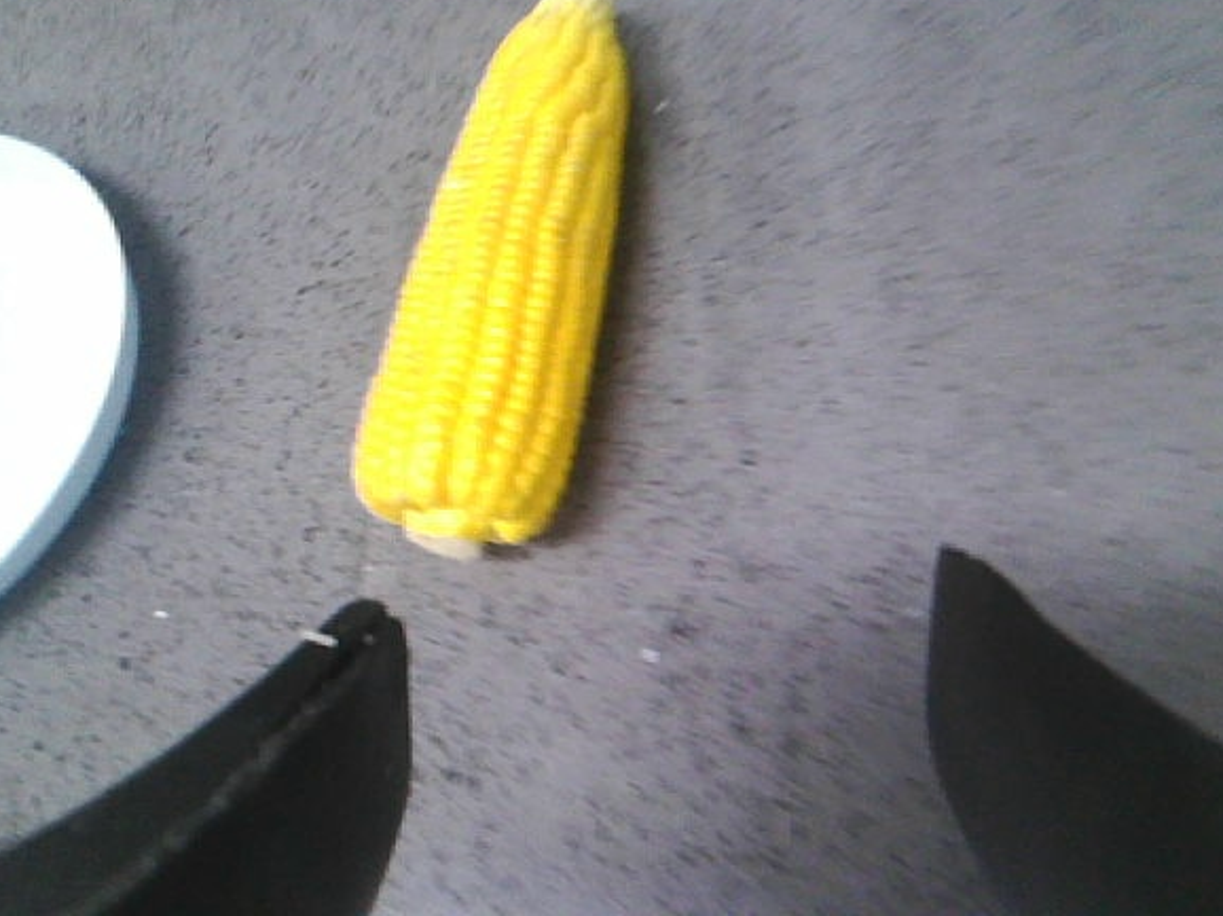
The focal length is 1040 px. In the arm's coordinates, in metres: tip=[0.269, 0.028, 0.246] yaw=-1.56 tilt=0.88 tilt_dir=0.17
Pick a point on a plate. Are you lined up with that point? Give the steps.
Plate: at (47, 354)
Spot straight below the gripper: (794, 814)
Gap right in the image ≈ -0.215 m
Gap up in the image ≈ 0.136 m
Image right, in the arm's axes = (cos(yaw), sin(yaw)) = (cos(-1.56), sin(-1.56)) = (0.011, -1.000)
Image up, in the arm's axes = (-sin(yaw), cos(yaw)) = (1.000, 0.011)
Move = gap right × image right + gap up × image up = -0.215 × (0.011, -1.000) + 0.136 × (1.000, 0.011) = (0.134, 0.216) m
Target = tip + move = (0.269, 0.028) + (0.134, 0.216) = (0.403, 0.244) m
Distance to move = √(0.134² + 0.216²) = 0.254 m
Lined up (within 0.02 m)? 0.254 ≥ 0.02, so no
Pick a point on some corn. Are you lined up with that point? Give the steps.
Corn: at (502, 271)
Spot straight below the gripper: (794, 814)
Gap right in the image ≈ -0.058 m
Gap up in the image ≈ 0.120 m
Image right, in the arm's axes = (cos(yaw), sin(yaw)) = (cos(-1.56), sin(-1.56)) = (0.011, -1.000)
Image up, in the arm's axes = (-sin(yaw), cos(yaw)) = (1.000, 0.011)
Move = gap right × image right + gap up × image up = -0.058 × (0.011, -1.000) + 0.120 × (1.000, 0.011) = (0.119, 0.059) m
Target = tip + move = (0.269, 0.028) + (0.119, 0.059) = (0.388, 0.087) m
Distance to move = √(0.119² + 0.059²) = 0.133 m
Lined up (within 0.02 m)? 0.133 ≥ 0.02, so no
